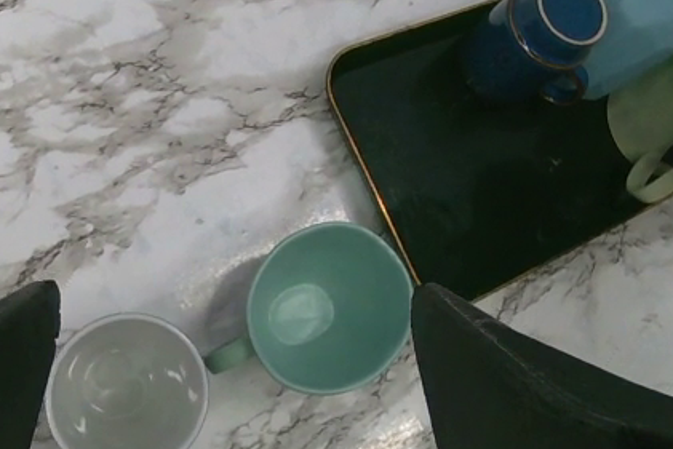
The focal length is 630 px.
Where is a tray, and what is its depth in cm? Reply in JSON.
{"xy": [448, 163], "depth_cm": 43.2}
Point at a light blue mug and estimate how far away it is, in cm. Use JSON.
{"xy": [657, 7], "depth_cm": 37.8}
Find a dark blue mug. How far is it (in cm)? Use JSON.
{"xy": [537, 37], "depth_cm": 38.2}
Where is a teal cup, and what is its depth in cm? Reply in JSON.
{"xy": [328, 307], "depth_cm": 38.4}
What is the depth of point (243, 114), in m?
0.40
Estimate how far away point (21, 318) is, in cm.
12.7
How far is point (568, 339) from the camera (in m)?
0.43
